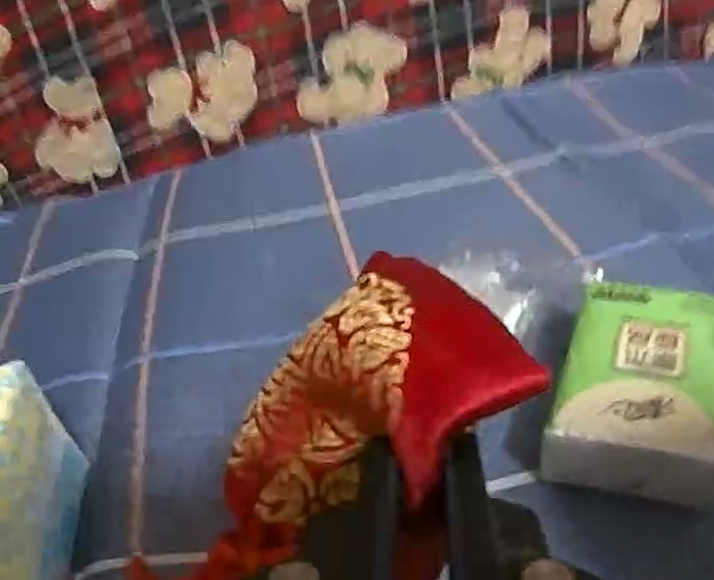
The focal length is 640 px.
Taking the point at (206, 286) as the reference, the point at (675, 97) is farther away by 9.3 centimetres.
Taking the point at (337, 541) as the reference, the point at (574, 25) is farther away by 31.3 centimetres.
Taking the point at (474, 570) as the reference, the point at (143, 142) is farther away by 31.8 centimetres.
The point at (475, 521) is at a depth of 8.7 centimetres.
